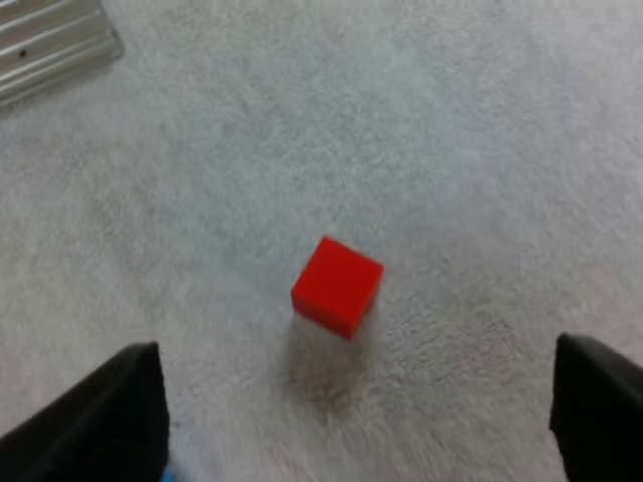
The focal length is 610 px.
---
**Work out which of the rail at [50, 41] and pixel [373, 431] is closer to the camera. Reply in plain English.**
Pixel [373, 431] is in front.

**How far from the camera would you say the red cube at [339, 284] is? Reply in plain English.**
12.7 in from the camera.

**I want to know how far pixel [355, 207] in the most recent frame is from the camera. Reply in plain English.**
It's roughly 15.2 in from the lens.

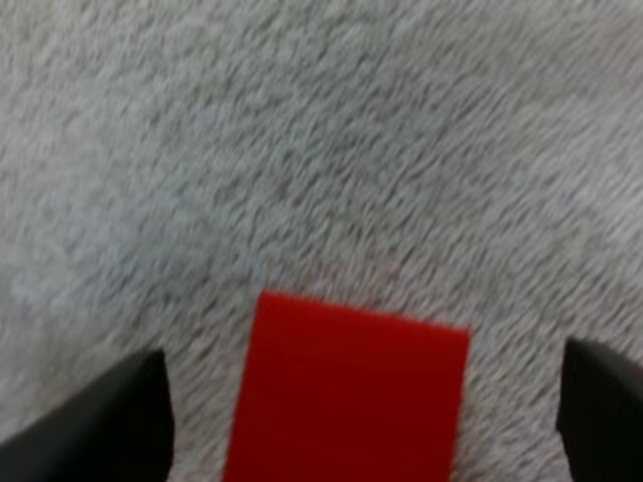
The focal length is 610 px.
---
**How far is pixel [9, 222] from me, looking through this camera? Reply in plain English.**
The depth is 6.2 in.

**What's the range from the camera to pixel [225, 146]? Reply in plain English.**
About 6.2 in.

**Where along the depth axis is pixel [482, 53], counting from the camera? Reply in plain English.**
It's 6.3 in away.

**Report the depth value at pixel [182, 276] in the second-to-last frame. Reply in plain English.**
Close to 14.5 in.

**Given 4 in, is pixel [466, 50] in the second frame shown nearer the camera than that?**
No

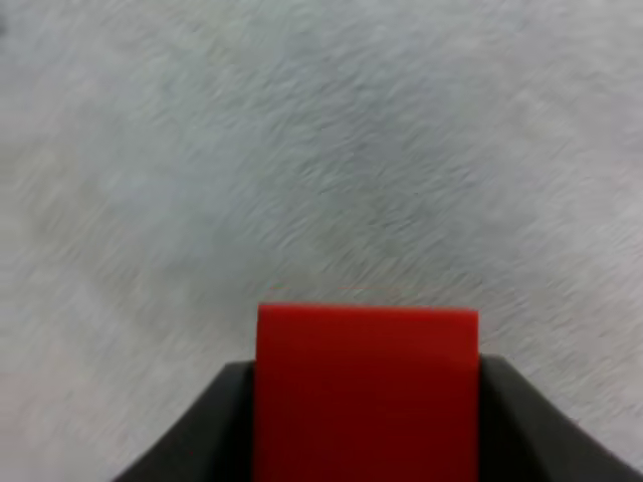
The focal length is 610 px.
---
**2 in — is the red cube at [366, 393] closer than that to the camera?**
No

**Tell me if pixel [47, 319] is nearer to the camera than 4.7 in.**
No

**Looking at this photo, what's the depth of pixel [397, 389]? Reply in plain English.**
4.4 in.

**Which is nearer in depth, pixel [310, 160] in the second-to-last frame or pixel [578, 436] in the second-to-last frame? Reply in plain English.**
Pixel [578, 436] in the second-to-last frame, it seems.

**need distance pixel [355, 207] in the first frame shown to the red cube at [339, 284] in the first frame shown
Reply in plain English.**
Somewhere around 3.2 in.

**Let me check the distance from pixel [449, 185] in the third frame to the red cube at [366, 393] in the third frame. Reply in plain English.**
They're about 8.3 in apart.

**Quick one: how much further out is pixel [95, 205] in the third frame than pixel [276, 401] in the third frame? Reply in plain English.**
Just about 7.6 in.

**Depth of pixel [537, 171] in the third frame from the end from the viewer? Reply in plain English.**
I'd estimate 15.7 in.

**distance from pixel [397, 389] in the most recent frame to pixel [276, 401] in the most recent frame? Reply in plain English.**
approx 0.9 in

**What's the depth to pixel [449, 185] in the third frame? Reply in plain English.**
Roughly 12.0 in.

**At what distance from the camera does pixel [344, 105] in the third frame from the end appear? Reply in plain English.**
Depth: 16.3 in.

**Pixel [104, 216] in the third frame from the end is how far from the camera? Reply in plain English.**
Approximately 15.1 in.

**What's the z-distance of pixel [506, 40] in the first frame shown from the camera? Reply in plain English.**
Estimated at 17.2 in.

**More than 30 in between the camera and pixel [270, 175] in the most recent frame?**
No

